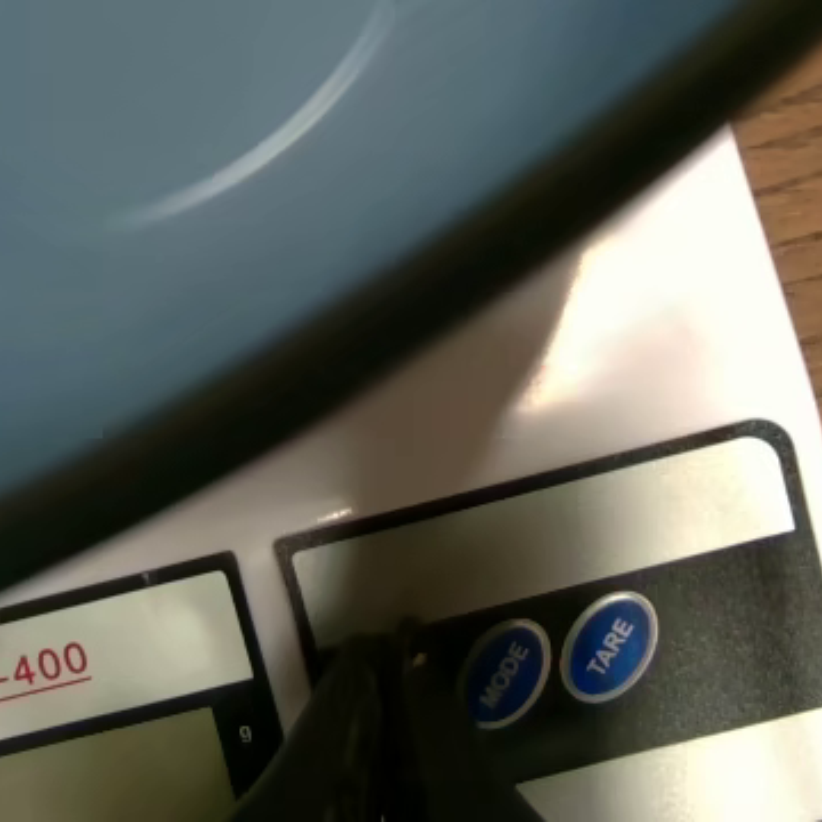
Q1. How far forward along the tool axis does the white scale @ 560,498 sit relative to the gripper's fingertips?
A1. 1.1 cm

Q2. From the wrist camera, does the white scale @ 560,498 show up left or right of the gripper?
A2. right

